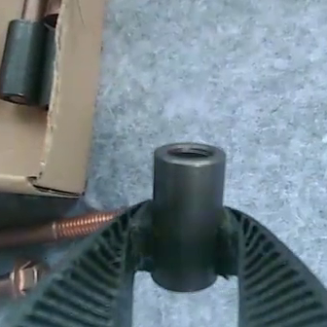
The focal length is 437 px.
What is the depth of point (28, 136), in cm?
19.5
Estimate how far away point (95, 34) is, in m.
0.192
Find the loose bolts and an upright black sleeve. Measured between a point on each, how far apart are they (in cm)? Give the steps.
Loose bolts: pixel (34, 235), depth: about 18.1 cm
Upright black sleeve: pixel (188, 191), depth: about 10.6 cm
Difference in the image plane: about 7.3 cm
Depth difference = 18.1 - 10.6 = 7.5 cm
Distance = sqrt(difference in the image plane^2 + depth difference^2) = sqrt(7.3^2 + 7.5^2) = 10.5 cm
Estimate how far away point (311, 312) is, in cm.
8.5
